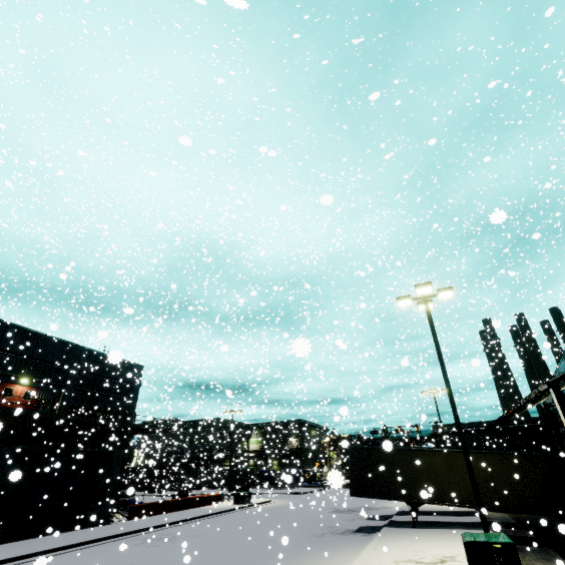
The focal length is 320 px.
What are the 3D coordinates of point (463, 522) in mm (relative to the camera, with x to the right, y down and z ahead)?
(10512, 13970, 17810)

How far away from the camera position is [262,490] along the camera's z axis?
57918mm

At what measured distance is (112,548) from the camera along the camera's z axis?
1679 centimetres

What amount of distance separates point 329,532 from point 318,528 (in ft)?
5.53

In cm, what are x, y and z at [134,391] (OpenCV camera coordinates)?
(-1731, 1293, 3783)

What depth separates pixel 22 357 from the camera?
2835 centimetres

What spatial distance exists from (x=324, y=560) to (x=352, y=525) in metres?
8.98

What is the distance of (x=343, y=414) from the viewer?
5215 millimetres

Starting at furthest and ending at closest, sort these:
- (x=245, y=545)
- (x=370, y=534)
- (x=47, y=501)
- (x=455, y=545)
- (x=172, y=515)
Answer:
1. (x=172, y=515)
2. (x=47, y=501)
3. (x=370, y=534)
4. (x=245, y=545)
5. (x=455, y=545)

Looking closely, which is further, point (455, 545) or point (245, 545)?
point (245, 545)

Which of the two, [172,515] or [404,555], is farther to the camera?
[172,515]

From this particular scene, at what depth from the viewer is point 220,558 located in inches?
544

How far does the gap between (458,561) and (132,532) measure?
63.3 ft

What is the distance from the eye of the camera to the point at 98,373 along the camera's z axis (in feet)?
113

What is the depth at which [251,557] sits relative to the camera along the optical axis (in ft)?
45.1

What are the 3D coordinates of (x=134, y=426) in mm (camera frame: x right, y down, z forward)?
(-15264, 15030, 33219)

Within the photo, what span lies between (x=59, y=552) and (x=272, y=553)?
11059 millimetres

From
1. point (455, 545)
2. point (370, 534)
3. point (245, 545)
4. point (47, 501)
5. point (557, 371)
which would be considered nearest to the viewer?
point (455, 545)

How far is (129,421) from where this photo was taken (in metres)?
36.2

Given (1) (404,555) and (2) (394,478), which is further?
(2) (394,478)

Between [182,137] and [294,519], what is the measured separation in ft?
91.5

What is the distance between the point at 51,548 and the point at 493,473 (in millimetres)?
23152

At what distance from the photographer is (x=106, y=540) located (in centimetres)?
1855
